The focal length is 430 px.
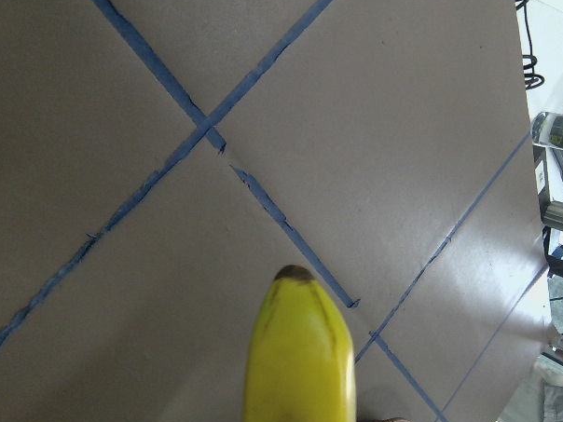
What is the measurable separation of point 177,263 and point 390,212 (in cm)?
26.6

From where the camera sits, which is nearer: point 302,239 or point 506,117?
point 302,239

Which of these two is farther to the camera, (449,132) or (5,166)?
(449,132)

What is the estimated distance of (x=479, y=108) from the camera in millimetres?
552

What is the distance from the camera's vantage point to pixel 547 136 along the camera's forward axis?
3.027ft

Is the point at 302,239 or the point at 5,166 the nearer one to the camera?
the point at 5,166

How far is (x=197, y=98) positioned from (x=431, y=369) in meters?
0.637

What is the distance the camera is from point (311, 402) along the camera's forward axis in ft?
0.451

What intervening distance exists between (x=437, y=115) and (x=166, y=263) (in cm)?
34.9

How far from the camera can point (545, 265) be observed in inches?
36.99

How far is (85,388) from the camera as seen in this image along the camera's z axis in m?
0.330

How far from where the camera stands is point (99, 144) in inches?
10.91

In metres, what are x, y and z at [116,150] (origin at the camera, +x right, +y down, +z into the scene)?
(-0.109, -0.040, 0.285)

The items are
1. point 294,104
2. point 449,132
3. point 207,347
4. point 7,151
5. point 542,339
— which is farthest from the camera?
point 542,339

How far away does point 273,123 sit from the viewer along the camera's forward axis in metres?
0.358

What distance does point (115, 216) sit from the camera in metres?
0.300

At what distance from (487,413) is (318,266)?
0.862 meters

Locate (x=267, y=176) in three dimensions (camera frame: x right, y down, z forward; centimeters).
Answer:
(-1.2, -3.0, 37.3)

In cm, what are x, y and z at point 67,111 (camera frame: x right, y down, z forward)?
(-12.8, -6.0, 25.9)

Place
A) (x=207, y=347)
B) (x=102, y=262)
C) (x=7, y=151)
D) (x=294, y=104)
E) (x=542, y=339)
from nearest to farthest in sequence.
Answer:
1. (x=7, y=151)
2. (x=102, y=262)
3. (x=294, y=104)
4. (x=207, y=347)
5. (x=542, y=339)

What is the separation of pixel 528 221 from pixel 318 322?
0.778 meters

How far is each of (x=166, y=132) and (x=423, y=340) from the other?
21.62 inches

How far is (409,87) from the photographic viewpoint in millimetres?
451
